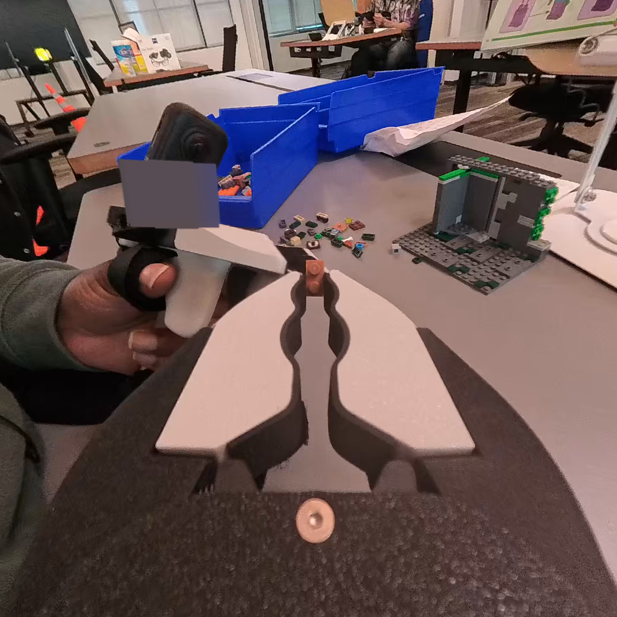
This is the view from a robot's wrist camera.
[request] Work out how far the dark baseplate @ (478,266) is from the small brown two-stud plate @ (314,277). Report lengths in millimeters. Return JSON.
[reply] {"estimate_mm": 254}
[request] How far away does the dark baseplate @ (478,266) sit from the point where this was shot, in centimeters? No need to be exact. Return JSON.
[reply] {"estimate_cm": 32}
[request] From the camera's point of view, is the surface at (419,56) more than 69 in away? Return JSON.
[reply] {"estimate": true}
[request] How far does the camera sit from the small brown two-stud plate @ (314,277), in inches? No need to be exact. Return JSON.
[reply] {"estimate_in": 5}
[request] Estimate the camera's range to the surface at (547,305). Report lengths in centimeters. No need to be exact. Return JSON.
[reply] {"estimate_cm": 28}
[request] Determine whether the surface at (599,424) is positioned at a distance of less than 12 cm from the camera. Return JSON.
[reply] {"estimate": false}
